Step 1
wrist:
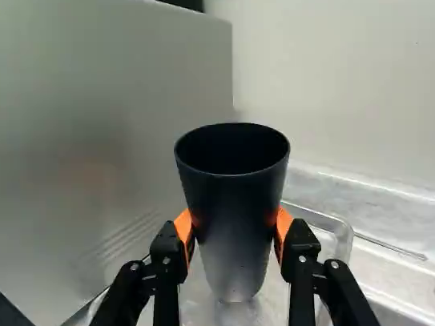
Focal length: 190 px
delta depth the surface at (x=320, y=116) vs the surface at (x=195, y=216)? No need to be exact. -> About 21 centimetres.
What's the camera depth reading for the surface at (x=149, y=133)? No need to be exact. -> Roughly 23 centimetres.
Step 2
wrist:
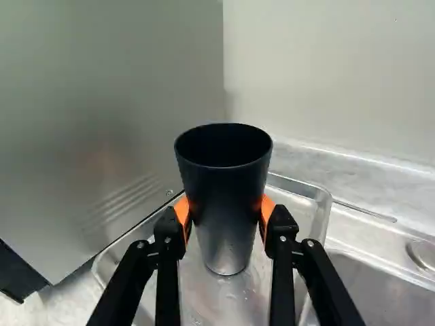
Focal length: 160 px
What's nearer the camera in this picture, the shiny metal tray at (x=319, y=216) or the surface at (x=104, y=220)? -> The surface at (x=104, y=220) is nearer the lens.
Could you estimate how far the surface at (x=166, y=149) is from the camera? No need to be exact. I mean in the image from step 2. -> 24 centimetres, roughly.
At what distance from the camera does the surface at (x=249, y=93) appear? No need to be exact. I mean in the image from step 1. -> 40 centimetres, roughly.
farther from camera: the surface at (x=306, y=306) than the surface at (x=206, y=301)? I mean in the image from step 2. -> no
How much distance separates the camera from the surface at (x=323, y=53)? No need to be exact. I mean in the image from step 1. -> Its depth is about 30 centimetres.
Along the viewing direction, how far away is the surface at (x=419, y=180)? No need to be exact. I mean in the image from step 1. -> 27 centimetres from the camera.
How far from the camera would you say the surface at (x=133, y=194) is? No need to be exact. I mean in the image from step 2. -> That's 22 centimetres.
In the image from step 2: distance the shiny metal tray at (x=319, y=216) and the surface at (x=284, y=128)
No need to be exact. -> Roughly 19 centimetres.
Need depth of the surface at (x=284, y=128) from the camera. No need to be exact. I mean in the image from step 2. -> Depth: 36 centimetres.
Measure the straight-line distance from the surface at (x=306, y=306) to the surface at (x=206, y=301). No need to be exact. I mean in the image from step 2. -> Looks like 11 centimetres.
